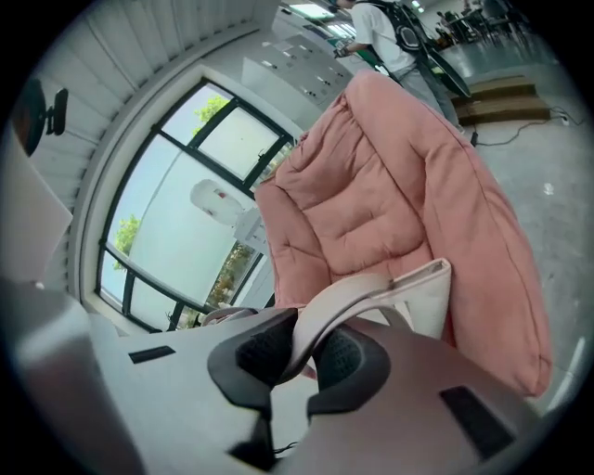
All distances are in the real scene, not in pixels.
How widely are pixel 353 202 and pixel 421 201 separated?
0.212 meters

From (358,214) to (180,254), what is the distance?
84.74 inches

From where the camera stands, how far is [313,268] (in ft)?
1.712

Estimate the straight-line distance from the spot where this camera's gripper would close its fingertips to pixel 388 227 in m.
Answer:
0.399

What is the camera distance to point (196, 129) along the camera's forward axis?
130.5 centimetres

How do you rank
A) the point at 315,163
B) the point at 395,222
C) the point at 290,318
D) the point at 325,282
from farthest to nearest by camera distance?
1. the point at 325,282
2. the point at 315,163
3. the point at 395,222
4. the point at 290,318

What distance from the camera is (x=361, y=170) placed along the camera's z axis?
38.8 cm

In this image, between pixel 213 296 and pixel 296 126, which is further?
pixel 213 296

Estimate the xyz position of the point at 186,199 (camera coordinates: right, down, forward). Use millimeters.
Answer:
(-1468, -536, 1470)

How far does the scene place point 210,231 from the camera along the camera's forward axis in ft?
5.465

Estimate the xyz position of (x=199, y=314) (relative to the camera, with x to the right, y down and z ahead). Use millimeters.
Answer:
(-1567, 1117, 1751)

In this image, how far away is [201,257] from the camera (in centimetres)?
168.4

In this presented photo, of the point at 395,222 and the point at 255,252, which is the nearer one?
the point at 395,222

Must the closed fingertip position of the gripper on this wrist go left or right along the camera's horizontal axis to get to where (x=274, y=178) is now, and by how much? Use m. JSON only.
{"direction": "left", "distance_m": 0.112}

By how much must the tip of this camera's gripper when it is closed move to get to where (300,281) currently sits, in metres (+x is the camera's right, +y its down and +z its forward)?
(0.005, 0.087, 0.376)

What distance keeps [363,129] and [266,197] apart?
444 millimetres

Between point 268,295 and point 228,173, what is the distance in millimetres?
1655

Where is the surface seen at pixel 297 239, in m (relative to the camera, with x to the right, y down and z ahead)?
(-0.013, -0.007, 0.553)

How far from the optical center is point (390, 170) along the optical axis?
12.75 inches

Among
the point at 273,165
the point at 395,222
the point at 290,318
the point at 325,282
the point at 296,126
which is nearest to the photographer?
the point at 290,318

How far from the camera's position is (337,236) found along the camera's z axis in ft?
1.704

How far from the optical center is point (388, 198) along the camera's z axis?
0.358 meters

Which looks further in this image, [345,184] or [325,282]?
[325,282]

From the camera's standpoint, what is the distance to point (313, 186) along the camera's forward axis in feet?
1.592

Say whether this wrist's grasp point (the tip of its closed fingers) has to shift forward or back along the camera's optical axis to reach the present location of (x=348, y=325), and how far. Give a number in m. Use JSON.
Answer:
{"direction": "back", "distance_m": 0.026}

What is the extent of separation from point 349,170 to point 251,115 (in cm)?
203.7

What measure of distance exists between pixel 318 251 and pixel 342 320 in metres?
0.478
